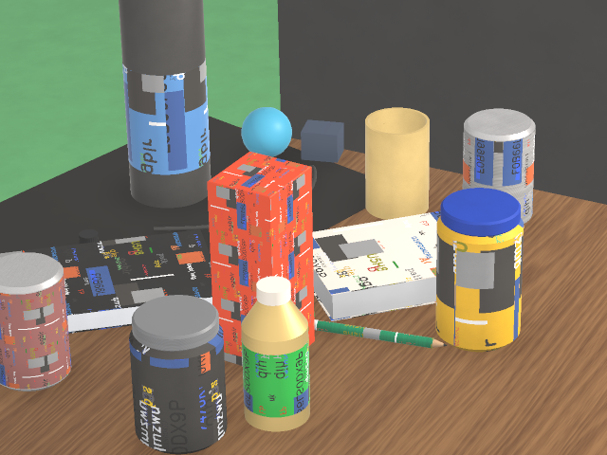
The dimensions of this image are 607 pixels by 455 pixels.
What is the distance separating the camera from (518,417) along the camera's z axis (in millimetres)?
1889

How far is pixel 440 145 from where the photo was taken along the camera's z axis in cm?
266.1

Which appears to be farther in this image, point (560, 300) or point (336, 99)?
point (336, 99)

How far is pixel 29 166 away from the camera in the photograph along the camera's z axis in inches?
155.10

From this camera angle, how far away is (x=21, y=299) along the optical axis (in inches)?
74.53

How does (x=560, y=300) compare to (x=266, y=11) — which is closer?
(x=560, y=300)

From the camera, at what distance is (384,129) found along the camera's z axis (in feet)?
7.371

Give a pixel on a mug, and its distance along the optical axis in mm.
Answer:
(396, 163), 2197 mm

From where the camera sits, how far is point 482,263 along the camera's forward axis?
6.362 ft

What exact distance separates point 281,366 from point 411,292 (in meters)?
0.256

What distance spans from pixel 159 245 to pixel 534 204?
41.1cm

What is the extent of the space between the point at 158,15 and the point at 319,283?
0.329m

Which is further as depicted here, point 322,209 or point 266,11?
point 266,11

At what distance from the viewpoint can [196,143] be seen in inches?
88.34

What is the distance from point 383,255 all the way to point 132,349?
369 mm

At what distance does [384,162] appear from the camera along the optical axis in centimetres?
220.0

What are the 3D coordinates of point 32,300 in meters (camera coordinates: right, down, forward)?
(-0.243, 0.065, 1.896)

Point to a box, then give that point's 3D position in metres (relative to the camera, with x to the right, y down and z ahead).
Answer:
(259, 239), at (-0.040, 0.011, 1.898)

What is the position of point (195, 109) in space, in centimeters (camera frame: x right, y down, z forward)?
(-11.4, -12.5, 222.6)
